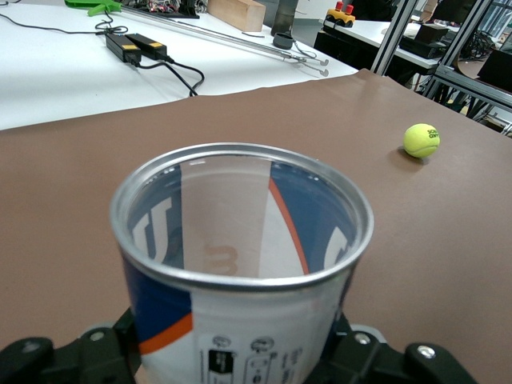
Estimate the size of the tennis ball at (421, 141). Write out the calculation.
Real size ≈ 6.8 cm
Opposite edges: (421, 123), (421, 158)
Size in pixels = 158 - 123 = 35 px
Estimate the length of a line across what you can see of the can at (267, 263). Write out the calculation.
Real size ≈ 7.3 cm
Opposite edges: (123, 263), (356, 263)
Size in pixels = 356 - 123 = 233 px
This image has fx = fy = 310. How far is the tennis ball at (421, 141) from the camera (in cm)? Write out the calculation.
Depth = focal length * real size / size in pixels = 310 * 6.8 / 35 = 60.2 cm
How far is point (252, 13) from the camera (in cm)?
113.7
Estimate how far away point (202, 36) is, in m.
1.00
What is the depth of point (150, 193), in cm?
13.0
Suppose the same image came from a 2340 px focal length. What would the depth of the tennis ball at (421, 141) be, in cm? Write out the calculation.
Depth = focal length * real size / size in pixels = 2340 * 6.8 / 35 = 454.6 cm
